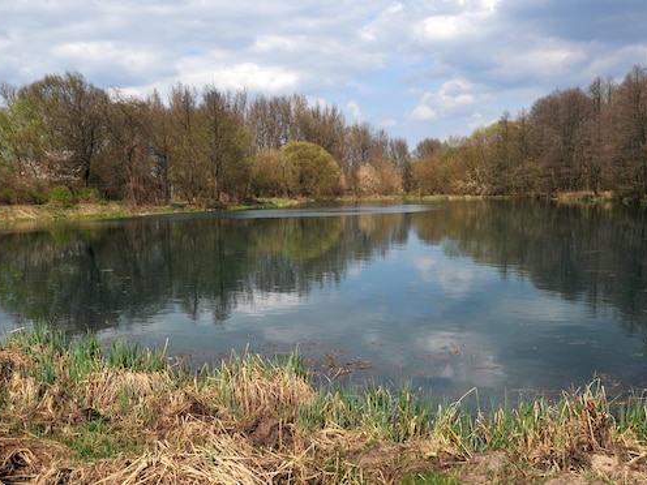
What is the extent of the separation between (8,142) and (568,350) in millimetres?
46740

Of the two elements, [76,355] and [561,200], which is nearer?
[76,355]

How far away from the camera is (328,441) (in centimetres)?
470

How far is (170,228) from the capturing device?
30330mm

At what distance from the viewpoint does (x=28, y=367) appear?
22.5 ft

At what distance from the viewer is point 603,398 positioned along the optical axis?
5238 millimetres

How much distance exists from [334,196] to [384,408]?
67.3m

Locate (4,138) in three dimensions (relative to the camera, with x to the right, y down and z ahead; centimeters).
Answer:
(-2539, -826, 4347)

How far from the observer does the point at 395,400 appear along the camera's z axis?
605 cm

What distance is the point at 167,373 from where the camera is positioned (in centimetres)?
638

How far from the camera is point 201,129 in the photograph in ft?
166

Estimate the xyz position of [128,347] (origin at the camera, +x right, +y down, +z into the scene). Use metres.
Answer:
(-2.76, 1.49, 7.72)

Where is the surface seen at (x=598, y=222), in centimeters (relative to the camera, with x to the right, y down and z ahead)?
(1436, -106, 2811)

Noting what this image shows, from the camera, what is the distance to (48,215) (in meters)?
38.7

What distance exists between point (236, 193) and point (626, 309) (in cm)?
4596

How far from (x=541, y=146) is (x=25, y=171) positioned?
49.6 metres

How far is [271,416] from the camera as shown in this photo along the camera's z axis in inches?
207

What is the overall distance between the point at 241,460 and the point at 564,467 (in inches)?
101

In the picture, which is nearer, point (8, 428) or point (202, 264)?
point (8, 428)

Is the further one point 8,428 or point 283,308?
point 283,308

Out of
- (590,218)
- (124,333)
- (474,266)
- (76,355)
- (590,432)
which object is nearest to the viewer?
(590,432)

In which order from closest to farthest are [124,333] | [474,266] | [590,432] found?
[590,432] < [124,333] < [474,266]

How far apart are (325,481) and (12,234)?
2977 cm
